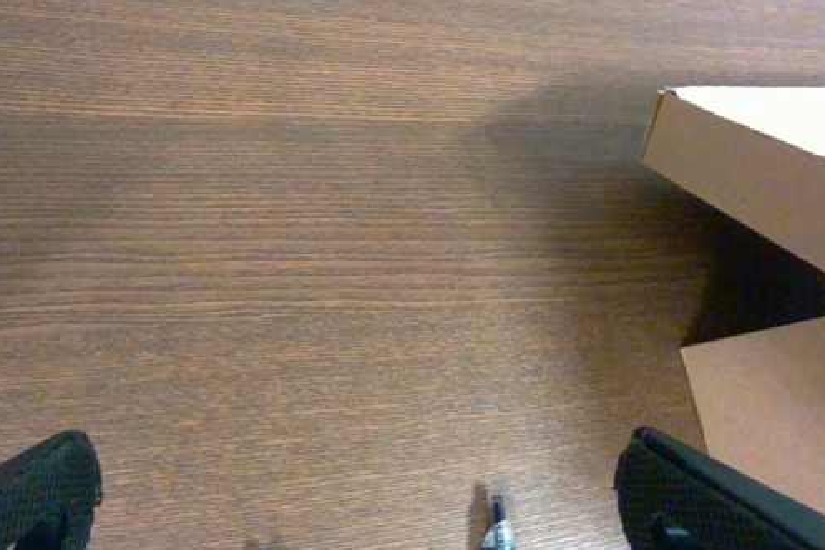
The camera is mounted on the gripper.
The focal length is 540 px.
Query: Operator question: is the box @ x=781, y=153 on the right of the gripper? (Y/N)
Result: Y
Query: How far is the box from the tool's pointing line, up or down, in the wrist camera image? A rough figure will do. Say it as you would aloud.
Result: up two centimetres
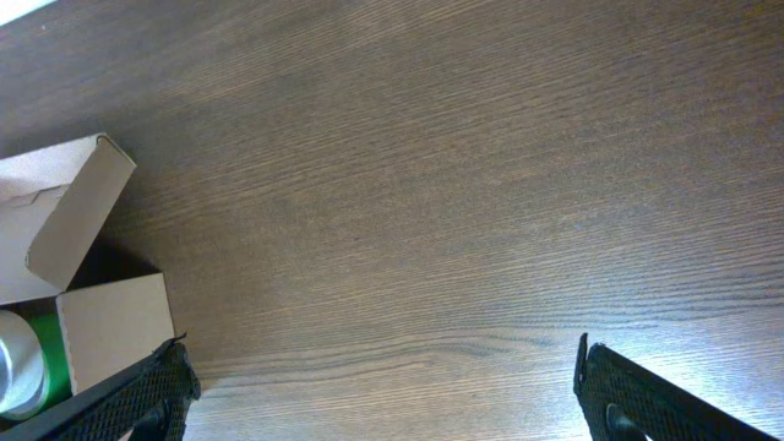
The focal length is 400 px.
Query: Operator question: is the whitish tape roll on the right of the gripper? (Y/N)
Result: N
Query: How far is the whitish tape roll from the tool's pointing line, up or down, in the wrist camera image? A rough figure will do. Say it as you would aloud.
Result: down twenty centimetres
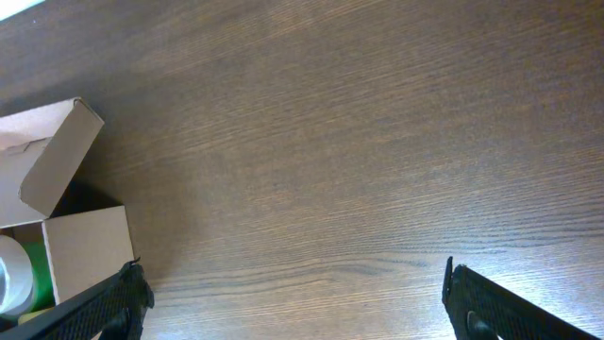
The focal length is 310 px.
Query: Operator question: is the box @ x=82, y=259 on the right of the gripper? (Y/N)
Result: N
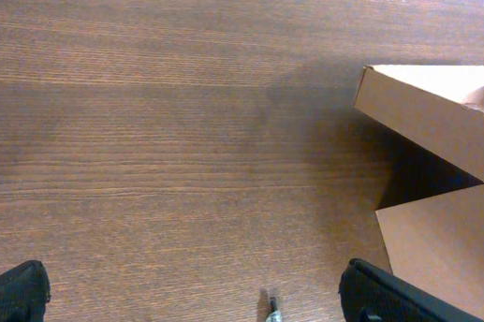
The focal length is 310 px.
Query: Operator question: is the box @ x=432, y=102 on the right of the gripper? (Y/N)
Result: Y
